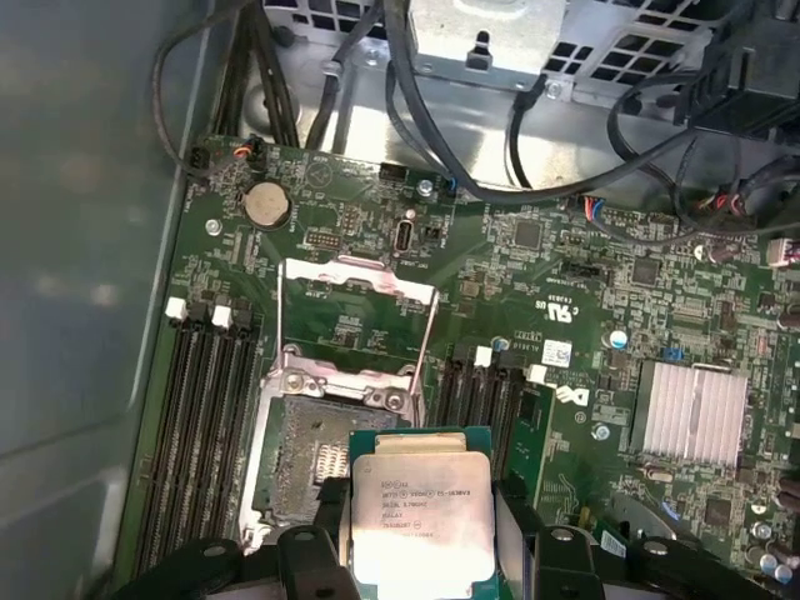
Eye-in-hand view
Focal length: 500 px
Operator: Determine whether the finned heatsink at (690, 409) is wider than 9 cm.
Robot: no
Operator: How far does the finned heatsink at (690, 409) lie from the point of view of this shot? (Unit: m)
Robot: It's about 0.220 m away.
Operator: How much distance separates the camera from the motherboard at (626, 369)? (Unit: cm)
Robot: Roughly 23.2 cm from the viewpoint.
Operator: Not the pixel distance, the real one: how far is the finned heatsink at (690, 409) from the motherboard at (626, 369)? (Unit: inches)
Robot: The distance is about 1.2 in.
